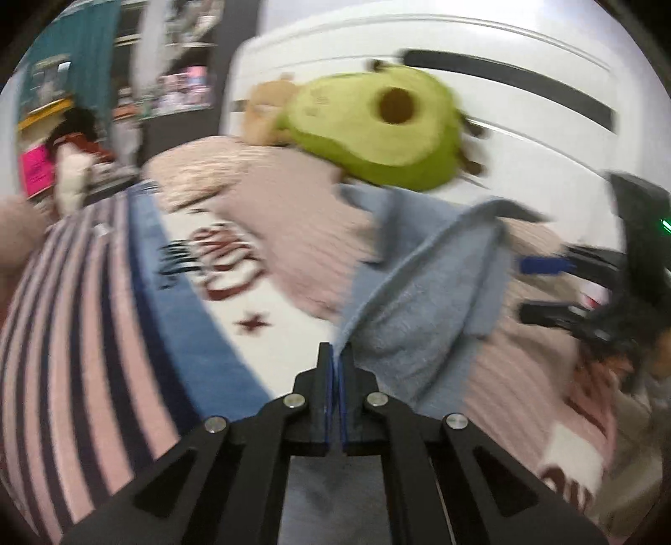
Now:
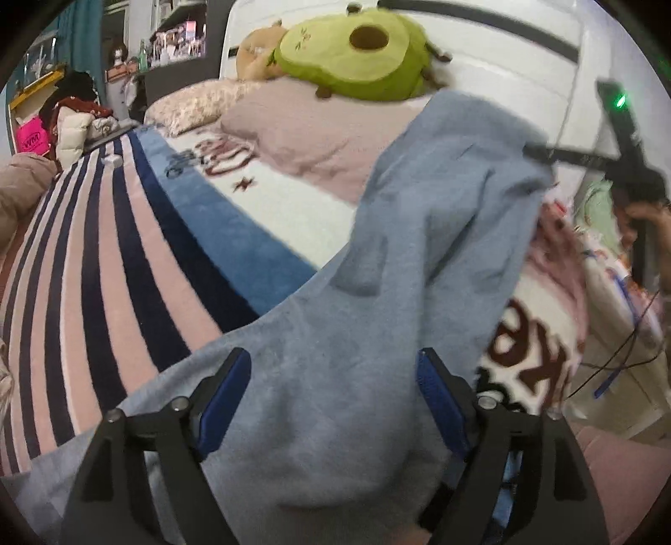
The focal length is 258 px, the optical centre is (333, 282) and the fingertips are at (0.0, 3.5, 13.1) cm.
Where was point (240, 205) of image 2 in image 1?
[248, 361]
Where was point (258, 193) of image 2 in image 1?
[272, 343]
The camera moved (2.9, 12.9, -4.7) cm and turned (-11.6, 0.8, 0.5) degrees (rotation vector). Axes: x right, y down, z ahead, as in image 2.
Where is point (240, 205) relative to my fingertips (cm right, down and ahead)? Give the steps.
Match in image 1: (248, 361)
Lens distortion: too large to triangulate
Depth ≈ 30.0 cm
Right of the camera ≈ -11.7 cm
Down from the camera ≈ -9.7 cm
Offset = (right, down, depth) − fingertips = (-11.7, -9.7, 30.0) − (0.0, 3.5, 13.1) = (-11.7, -13.2, 16.9) cm
Would closing now pinch that exact spot? no
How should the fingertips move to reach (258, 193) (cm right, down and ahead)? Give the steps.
Match in image 1: (272, 343)
Lens distortion: too large to triangulate
Depth ≈ 31.6 cm
Right of the camera ≈ -9.8 cm
Down from the camera ≈ -11.7 cm
Offset = (right, down, depth) − fingertips = (-9.8, -11.7, 31.6) − (0.0, 3.5, 13.1) = (-9.8, -15.2, 18.5) cm
Would closing now pinch that exact spot? no
